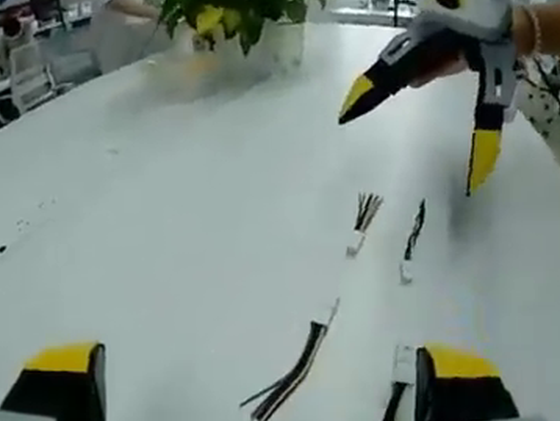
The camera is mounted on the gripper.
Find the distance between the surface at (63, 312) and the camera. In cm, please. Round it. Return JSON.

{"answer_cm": 20}

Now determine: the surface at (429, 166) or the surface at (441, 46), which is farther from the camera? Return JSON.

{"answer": "surface at (429, 166)"}

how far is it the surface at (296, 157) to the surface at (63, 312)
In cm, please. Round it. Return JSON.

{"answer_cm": 28}

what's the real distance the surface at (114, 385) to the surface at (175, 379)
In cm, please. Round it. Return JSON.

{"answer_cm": 4}

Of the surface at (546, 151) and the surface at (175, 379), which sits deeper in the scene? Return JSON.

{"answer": "surface at (546, 151)"}

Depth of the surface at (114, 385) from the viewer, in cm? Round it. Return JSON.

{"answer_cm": 16}

